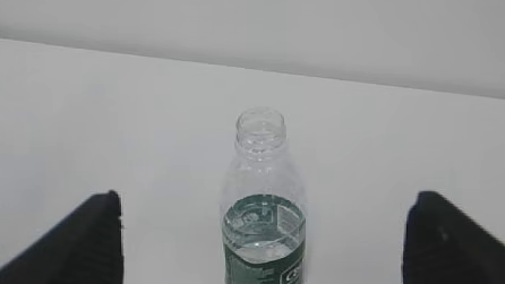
* **the bottle @ (264, 195) offset from gripper (L/R) (meters; positive means left):** -0.006
* **end effector to the bottle @ (264, 195) axial (meters):** 0.191
